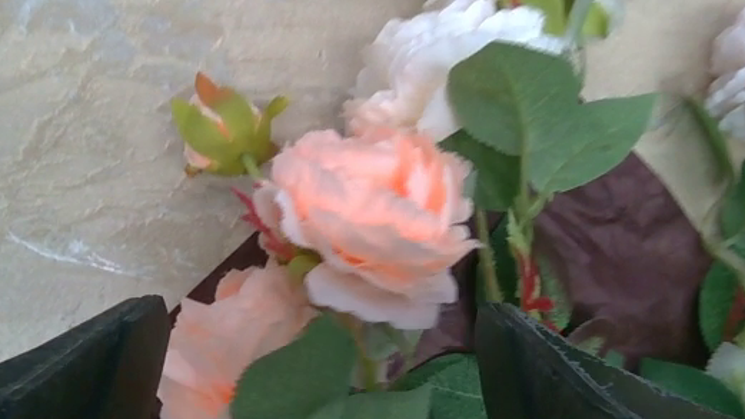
Question: Distance between end-effector fingertips and the bouquet seen at (303, 391) (centimeters)? Answer in a sentence.
Answer: The bouquet seen at (303, 391) sits 2.6 cm from the gripper's fingertips.

